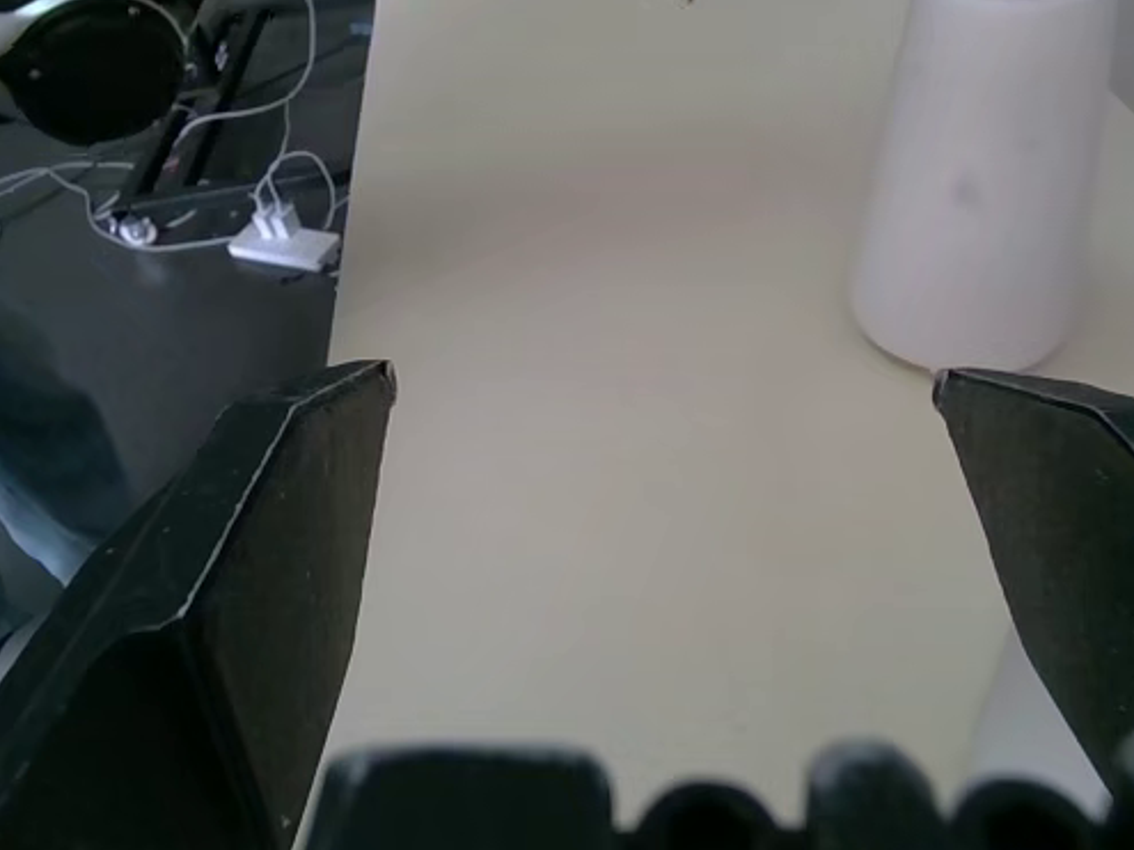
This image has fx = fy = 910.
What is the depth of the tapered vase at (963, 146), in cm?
29.2
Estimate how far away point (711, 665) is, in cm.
26.3
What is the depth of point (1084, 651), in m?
0.077
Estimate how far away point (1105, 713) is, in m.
0.074
